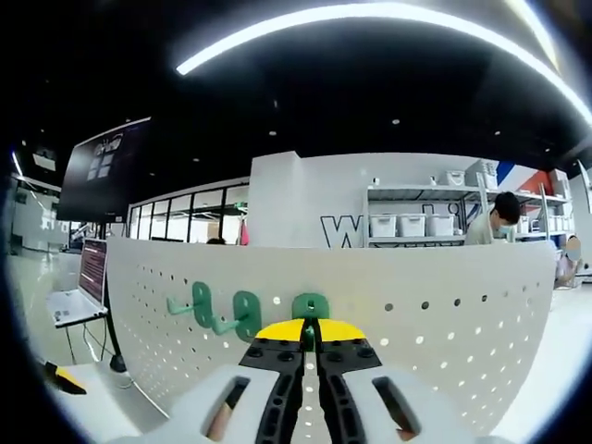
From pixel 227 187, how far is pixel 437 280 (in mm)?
4030

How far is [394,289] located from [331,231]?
251.7 cm

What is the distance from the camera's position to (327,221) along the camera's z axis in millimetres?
2645

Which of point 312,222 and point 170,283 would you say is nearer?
point 170,283

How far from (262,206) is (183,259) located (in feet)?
8.766

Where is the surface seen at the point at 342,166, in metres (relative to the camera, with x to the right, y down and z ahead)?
(0.527, -0.880, 2.713)

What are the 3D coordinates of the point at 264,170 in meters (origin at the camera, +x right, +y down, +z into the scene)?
(-0.646, -0.859, 2.868)

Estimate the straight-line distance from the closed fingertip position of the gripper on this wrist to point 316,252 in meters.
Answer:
0.038

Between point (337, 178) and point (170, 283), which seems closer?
point (170, 283)

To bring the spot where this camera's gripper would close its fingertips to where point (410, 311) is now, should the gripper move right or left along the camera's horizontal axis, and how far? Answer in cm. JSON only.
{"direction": "right", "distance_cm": 5.7}

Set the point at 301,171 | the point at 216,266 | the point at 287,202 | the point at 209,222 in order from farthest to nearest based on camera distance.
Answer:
the point at 209,222, the point at 301,171, the point at 287,202, the point at 216,266

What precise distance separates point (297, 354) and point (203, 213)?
4550mm

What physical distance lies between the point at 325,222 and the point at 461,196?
6.425 ft

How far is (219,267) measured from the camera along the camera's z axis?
0.490 feet

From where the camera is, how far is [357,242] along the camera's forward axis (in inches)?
98.52

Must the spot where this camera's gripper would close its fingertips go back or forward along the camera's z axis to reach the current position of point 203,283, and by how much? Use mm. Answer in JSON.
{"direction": "forward", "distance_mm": 26}

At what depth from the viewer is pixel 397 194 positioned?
213.5 centimetres

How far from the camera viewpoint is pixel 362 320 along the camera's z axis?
0.115 metres

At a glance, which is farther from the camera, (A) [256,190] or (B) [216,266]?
(A) [256,190]

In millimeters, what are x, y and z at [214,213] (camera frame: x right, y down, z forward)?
(-1970, -289, 3859)

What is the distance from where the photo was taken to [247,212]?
2828 mm

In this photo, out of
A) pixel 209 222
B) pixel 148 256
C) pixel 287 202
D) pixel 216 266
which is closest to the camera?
pixel 216 266

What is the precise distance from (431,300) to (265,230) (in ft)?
8.783

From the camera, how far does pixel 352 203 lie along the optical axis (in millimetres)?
2576

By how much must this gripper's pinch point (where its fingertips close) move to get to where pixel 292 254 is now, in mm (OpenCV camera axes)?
(-21, -36, 6)

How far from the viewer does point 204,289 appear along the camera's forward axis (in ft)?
0.500

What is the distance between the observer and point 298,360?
6.4 centimetres
